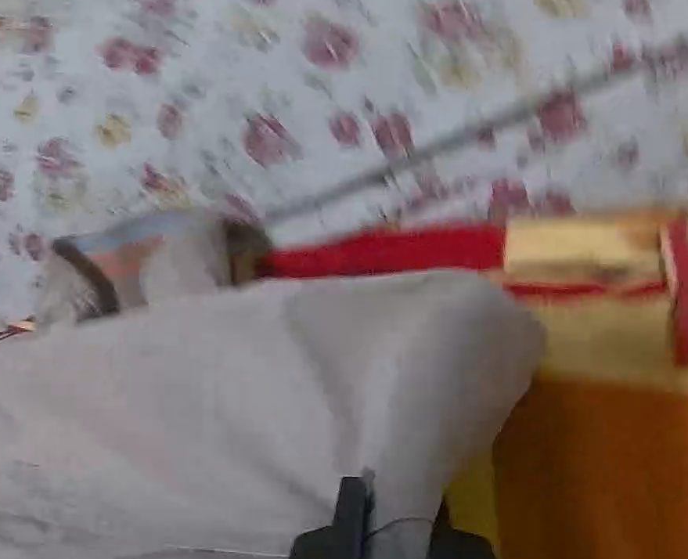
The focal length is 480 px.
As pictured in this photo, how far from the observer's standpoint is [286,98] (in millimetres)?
239

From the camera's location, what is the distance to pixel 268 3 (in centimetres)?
23.6

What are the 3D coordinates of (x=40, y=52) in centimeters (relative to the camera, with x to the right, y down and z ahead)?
(-22.2, -17.7, 27.4)

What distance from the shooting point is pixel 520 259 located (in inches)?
8.70

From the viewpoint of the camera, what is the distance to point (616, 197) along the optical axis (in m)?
0.226

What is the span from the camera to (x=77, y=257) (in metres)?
0.269

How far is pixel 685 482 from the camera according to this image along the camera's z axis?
0.121 m

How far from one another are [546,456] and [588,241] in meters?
0.117

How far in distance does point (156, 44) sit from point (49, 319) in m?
0.177

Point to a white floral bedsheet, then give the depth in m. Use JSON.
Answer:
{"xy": [339, 27], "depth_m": 0.227}

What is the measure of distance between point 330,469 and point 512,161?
17.8 cm

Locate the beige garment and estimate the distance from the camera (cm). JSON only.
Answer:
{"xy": [190, 427], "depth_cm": 14.7}

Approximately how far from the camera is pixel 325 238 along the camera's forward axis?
261 mm

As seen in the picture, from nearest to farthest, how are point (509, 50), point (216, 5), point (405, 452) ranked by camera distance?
point (405, 452)
point (509, 50)
point (216, 5)

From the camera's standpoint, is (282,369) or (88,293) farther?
(88,293)

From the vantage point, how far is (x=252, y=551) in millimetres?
126

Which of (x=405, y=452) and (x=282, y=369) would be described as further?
(x=282, y=369)

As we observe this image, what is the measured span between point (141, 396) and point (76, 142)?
0.201 m

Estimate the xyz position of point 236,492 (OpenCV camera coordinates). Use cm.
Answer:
(-3.3, 6.3, 13.2)
